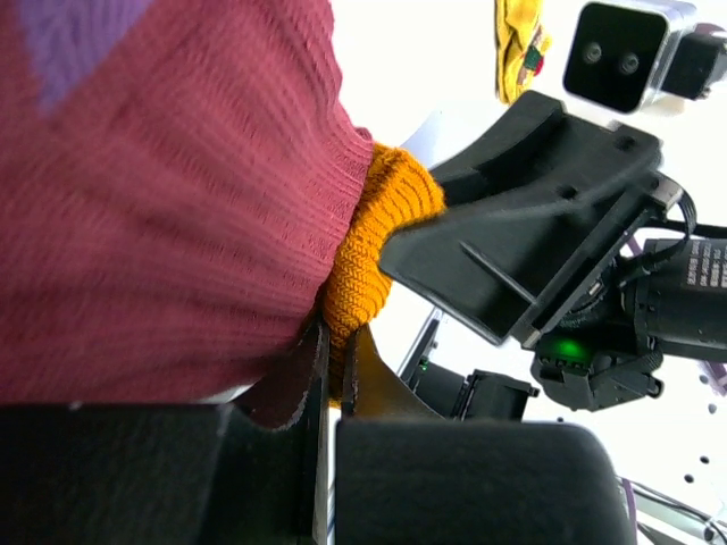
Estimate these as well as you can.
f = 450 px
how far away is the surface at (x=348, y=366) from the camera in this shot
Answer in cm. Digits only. 10.4
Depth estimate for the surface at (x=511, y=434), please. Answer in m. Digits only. 0.033
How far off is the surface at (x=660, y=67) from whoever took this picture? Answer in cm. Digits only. 18.4
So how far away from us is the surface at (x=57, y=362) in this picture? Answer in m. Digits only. 0.076
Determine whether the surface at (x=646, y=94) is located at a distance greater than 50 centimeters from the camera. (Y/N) N
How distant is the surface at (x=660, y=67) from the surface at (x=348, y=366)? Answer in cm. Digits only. 18.6
